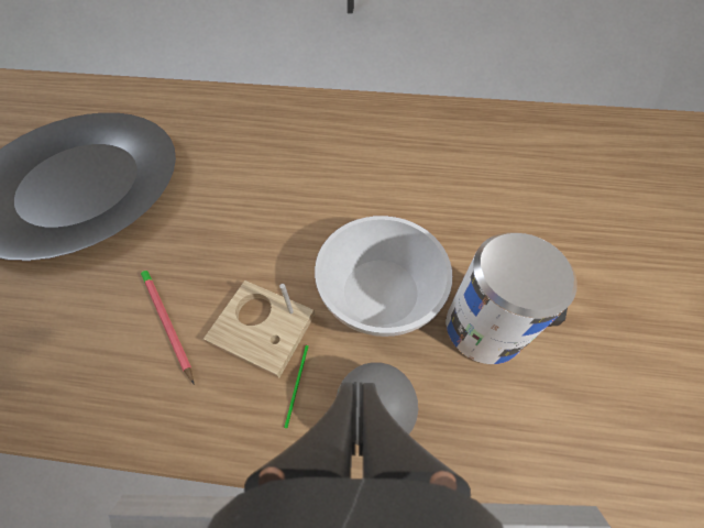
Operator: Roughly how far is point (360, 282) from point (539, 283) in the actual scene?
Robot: ~0.176 m
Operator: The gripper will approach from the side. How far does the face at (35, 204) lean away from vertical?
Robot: ~90 degrees
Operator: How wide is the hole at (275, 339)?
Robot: ~0.009 m
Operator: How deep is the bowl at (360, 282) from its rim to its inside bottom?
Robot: ~0.043 m
